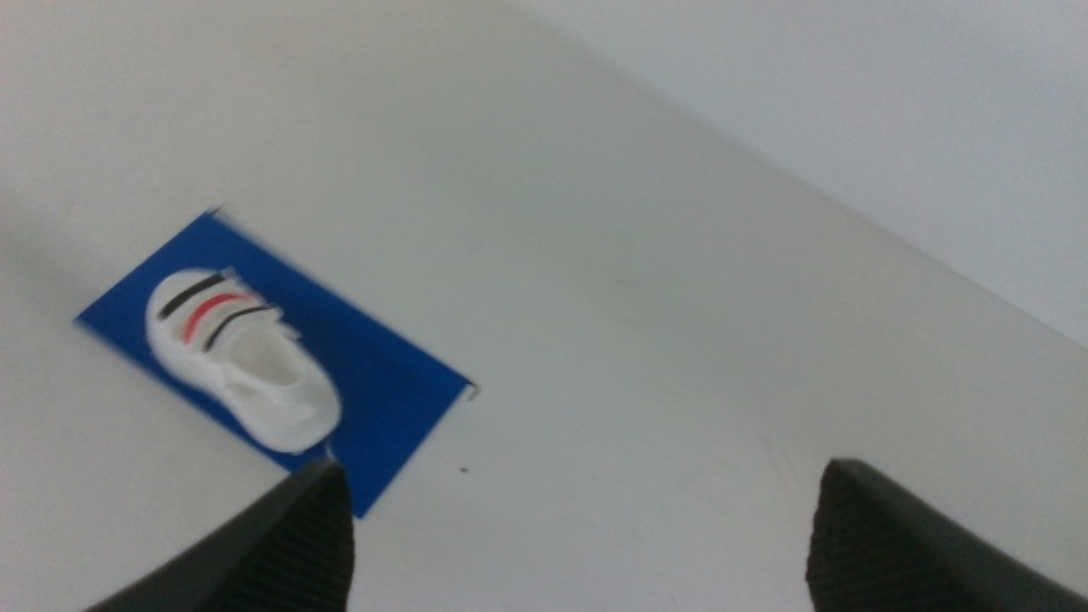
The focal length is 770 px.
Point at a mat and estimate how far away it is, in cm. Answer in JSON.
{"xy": [383, 383], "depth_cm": 44.8}
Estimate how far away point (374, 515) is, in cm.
40.5
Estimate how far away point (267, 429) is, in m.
0.397
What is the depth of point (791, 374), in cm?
49.3
